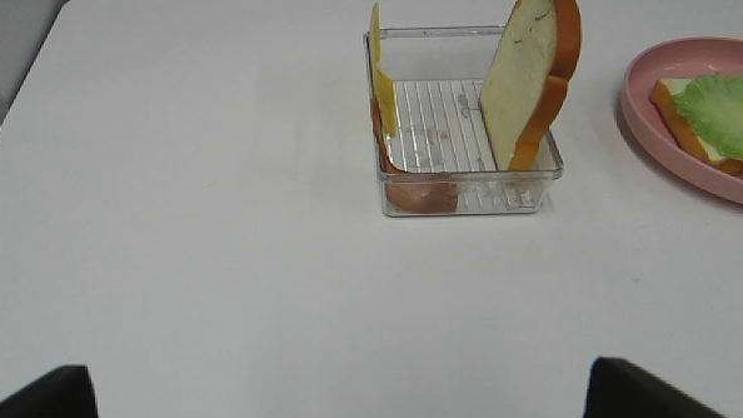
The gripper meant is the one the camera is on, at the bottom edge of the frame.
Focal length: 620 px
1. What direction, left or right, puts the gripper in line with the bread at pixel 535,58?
Right
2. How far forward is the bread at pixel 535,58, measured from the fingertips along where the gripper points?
361 millimeters
